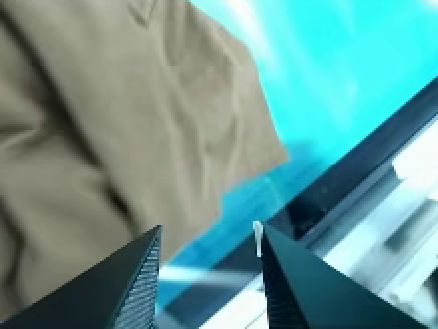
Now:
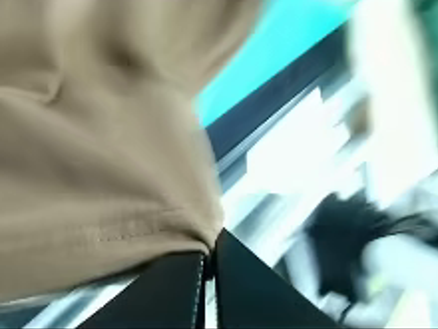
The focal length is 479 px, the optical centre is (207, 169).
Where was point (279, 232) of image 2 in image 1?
[429, 252]
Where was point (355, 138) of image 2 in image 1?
out of view
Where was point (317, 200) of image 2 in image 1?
out of view
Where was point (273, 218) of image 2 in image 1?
[422, 238]
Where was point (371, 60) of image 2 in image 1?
out of view
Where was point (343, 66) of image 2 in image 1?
out of view
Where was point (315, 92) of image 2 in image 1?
out of view
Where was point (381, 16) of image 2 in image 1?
out of view
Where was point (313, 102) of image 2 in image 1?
out of view
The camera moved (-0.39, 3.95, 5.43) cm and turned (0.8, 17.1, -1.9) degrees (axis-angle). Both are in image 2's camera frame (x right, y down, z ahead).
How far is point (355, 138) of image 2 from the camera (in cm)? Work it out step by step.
Same point in image 1: out of view, so can't triangulate
Estimated depth ≈ 67.7 cm
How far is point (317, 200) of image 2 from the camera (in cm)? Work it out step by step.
Same point in image 1: out of view, so can't triangulate
Estimated depth ≈ 62.7 cm
